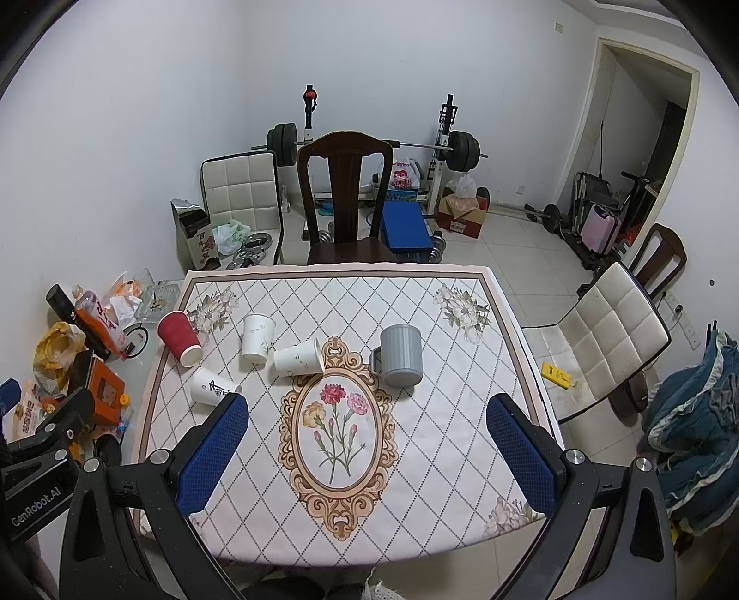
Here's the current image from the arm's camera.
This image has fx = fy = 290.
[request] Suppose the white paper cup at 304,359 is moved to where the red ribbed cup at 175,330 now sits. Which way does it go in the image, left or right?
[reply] left
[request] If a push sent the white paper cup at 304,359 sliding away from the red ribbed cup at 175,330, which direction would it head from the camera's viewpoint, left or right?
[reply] right
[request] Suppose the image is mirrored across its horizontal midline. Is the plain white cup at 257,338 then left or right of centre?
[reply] left
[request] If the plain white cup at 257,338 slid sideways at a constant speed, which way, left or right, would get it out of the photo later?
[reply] right
